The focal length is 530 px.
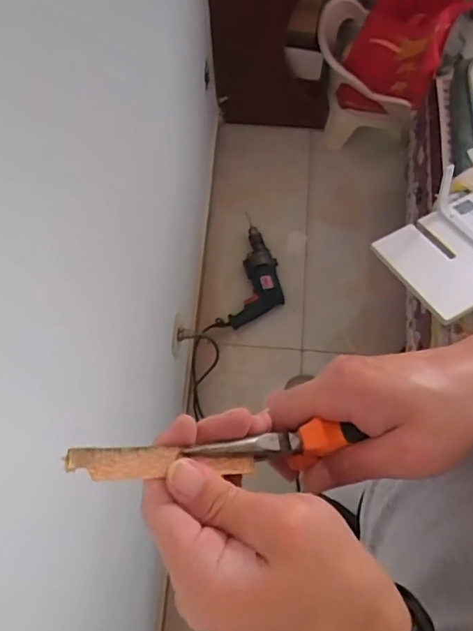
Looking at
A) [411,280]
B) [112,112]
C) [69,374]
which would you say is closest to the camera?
[411,280]

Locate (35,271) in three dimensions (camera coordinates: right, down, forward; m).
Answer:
(-0.476, -0.107, 1.281)

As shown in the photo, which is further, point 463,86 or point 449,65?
point 449,65

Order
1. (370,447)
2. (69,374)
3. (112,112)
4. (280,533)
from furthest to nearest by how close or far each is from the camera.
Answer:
(69,374), (112,112), (370,447), (280,533)

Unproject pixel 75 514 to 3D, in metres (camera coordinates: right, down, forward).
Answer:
(-0.388, 0.478, 1.351)

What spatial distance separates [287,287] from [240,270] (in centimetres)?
16.0

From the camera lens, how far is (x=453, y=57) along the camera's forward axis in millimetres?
1742

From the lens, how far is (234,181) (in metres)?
1.78

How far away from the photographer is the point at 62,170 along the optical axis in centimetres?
121.4

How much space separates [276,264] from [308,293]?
13.3 cm

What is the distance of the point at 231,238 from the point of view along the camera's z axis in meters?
1.66

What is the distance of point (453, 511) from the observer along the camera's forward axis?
0.34 meters

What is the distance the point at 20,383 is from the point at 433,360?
121.5cm

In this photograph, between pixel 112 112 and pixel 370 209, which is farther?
pixel 370 209

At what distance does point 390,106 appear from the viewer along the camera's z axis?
4.933ft

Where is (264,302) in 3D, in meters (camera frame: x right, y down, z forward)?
(0.084, -0.042, 1.587)

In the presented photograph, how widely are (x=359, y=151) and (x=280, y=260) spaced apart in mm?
464

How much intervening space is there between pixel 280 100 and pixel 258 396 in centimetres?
94.0

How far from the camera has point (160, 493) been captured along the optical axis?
0.27 meters

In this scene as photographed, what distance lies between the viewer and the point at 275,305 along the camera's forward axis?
5.229 ft

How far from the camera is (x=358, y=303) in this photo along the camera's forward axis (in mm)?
1643

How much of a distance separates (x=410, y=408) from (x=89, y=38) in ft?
3.94
